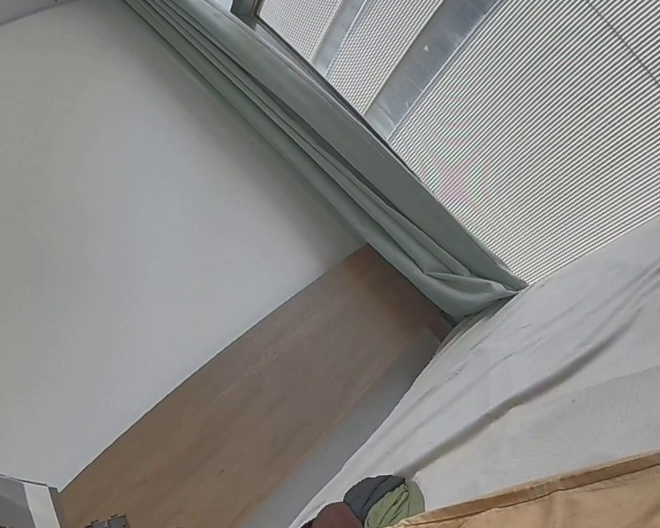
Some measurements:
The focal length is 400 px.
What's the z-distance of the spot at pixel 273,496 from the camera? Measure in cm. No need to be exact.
Roughly 97 cm

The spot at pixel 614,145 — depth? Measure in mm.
Roughly 930 mm

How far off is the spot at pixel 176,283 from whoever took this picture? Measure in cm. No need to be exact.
Roughly 126 cm

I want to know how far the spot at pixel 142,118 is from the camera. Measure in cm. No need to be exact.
Roughly 156 cm

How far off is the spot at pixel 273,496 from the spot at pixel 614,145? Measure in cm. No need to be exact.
Roughly 135 cm

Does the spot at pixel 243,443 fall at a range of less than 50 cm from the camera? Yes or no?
No

